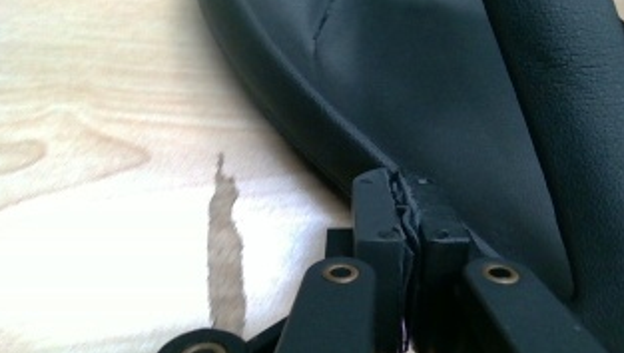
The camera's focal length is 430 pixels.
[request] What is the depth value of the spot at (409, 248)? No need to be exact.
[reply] The spot at (409, 248) sits about 0.08 m away.
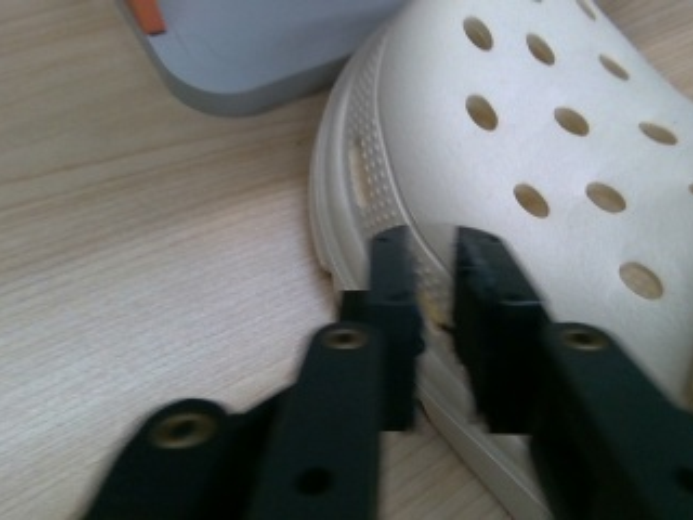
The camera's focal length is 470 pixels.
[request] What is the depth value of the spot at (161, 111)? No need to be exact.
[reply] The spot at (161, 111) sits about 0.16 m away.
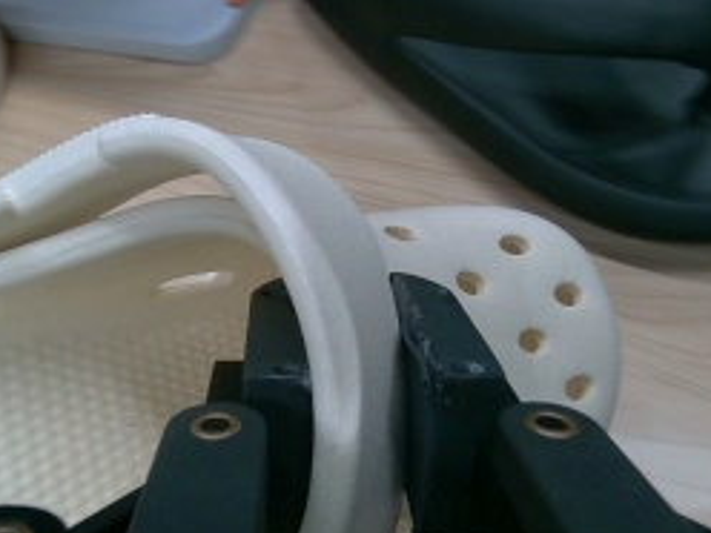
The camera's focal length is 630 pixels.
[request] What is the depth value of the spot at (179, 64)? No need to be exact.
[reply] The spot at (179, 64) sits about 0.32 m away.
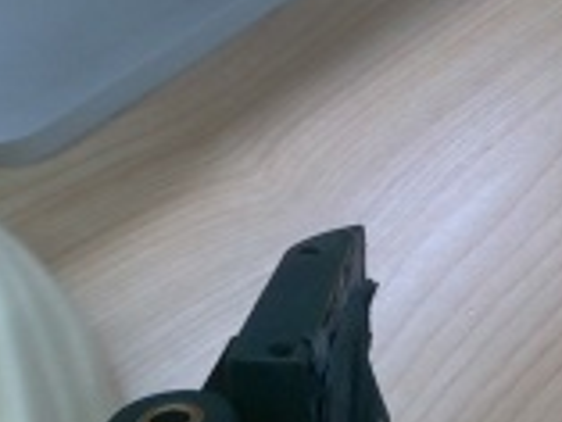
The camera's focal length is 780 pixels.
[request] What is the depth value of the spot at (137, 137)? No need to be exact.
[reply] The spot at (137, 137) sits about 0.24 m away.
